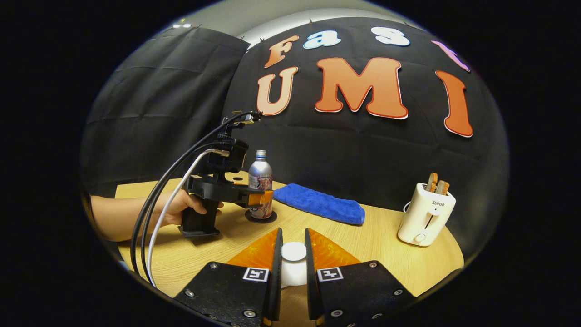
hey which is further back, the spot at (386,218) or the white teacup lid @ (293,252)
The spot at (386,218)
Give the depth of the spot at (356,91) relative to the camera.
About 433mm
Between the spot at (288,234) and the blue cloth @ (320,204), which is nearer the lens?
The spot at (288,234)
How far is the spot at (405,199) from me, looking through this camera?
About 409mm
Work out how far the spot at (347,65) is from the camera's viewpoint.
About 420mm
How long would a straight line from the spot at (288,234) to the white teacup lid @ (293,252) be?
About 234mm
